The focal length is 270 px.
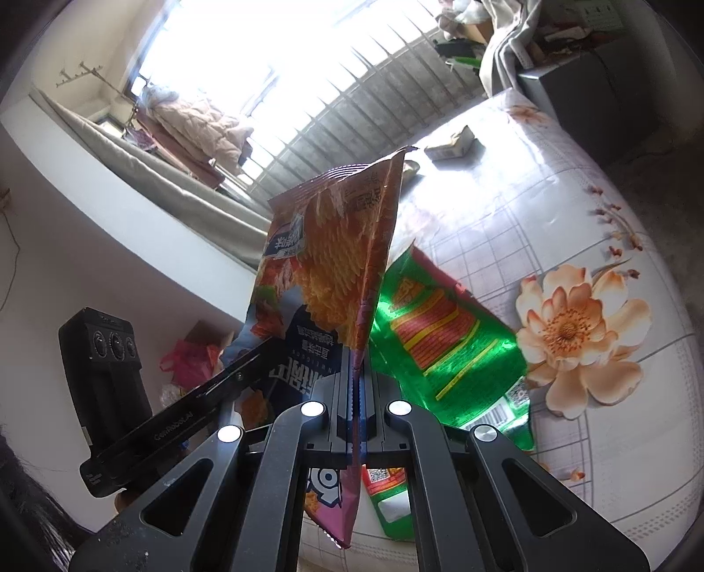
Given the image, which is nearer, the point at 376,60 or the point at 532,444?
the point at 532,444

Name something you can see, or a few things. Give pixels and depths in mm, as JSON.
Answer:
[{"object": "green wrapper", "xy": [444, 347], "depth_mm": 210}]

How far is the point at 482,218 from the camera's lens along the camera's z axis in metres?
0.250

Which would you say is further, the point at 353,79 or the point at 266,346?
the point at 353,79

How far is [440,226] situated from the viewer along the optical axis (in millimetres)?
292

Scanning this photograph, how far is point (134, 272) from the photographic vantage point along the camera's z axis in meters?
0.892

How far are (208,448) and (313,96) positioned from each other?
2190mm

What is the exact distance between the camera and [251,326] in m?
0.192

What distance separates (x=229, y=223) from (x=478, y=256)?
1.357 meters

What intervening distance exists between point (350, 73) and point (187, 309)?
1.851m

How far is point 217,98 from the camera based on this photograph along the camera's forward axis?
4.808ft

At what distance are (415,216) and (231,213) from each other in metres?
1.361

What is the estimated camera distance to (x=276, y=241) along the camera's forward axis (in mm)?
188

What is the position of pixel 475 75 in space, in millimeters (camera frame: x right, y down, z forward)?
(848, -1570, 1369)

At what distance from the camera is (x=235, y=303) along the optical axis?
1.197 metres

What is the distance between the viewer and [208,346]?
1163 millimetres

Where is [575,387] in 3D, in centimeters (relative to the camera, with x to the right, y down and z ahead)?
(13.3, 5.9, 11.9)

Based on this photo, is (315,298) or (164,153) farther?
(164,153)
